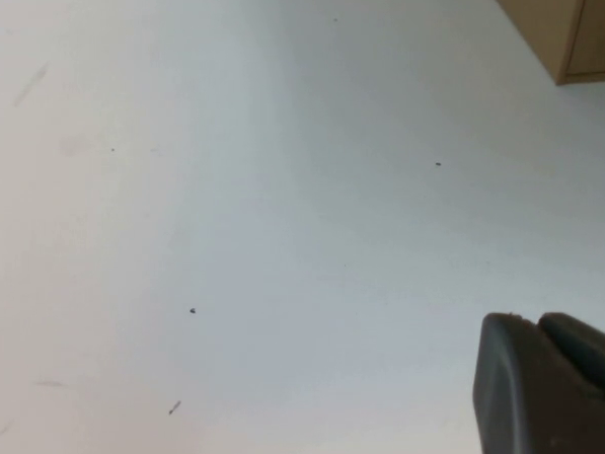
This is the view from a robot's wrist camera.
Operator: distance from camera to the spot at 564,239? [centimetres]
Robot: Roughly 27.4 centimetres from the viewpoint.
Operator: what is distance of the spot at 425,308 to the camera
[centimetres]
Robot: Somewhere near 25.2 centimetres.
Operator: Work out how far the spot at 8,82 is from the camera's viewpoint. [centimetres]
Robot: Looks like 40.9 centimetres.
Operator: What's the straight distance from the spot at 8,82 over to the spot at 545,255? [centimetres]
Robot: 34.9 centimetres or so.
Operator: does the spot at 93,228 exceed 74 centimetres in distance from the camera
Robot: No
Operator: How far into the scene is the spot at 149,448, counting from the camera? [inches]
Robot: About 8.6 inches from the camera.
